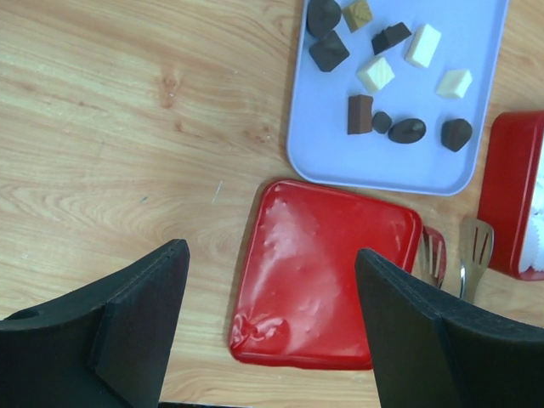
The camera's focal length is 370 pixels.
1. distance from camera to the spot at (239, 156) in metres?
Roughly 0.34 metres.
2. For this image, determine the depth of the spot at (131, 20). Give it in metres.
Roughly 0.29 metres.
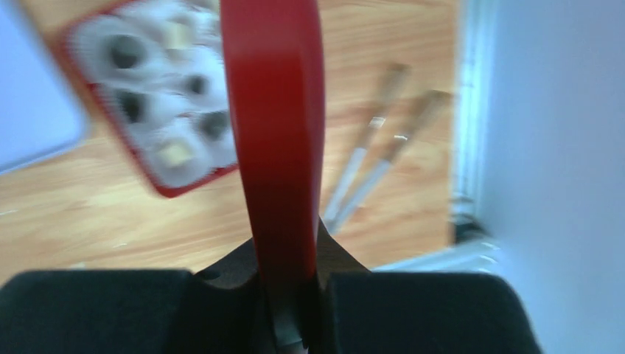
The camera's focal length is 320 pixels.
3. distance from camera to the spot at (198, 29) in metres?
Roughly 0.32 metres.
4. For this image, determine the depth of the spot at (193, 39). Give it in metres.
Roughly 0.32 metres.
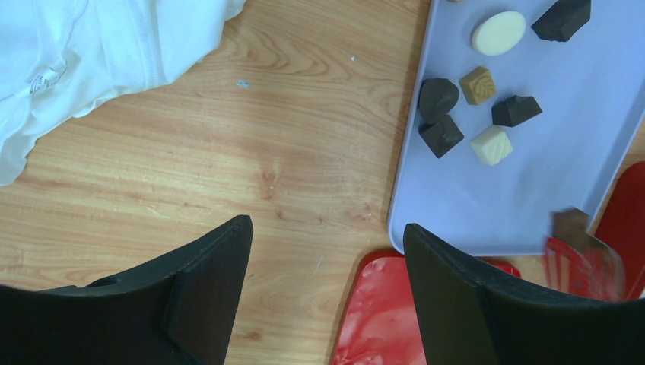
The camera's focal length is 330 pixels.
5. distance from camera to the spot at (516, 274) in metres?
Roughly 0.35 metres.
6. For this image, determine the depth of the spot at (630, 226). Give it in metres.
Roughly 0.33 metres.
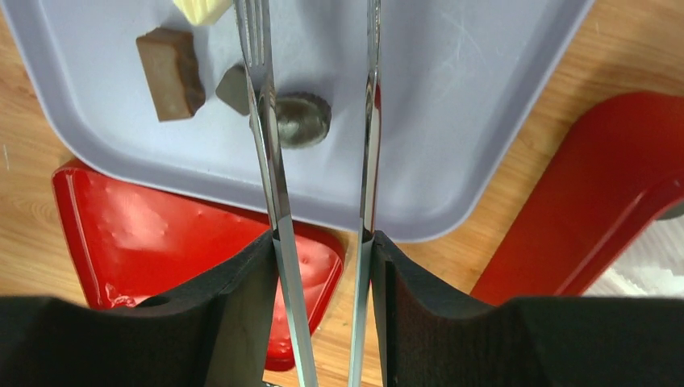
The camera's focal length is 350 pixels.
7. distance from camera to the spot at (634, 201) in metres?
Roughly 0.12 metres.
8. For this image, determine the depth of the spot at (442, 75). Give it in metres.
Roughly 0.15 metres.
